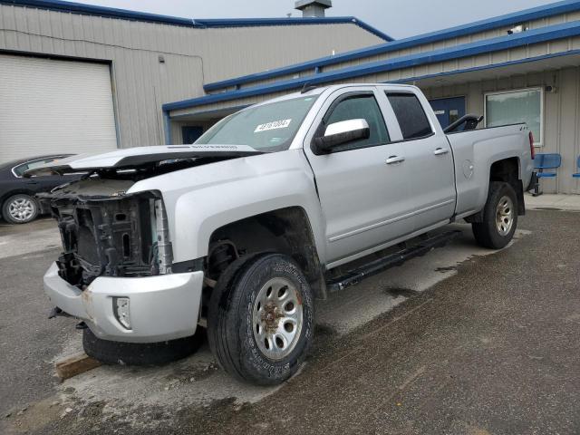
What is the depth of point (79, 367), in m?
3.518
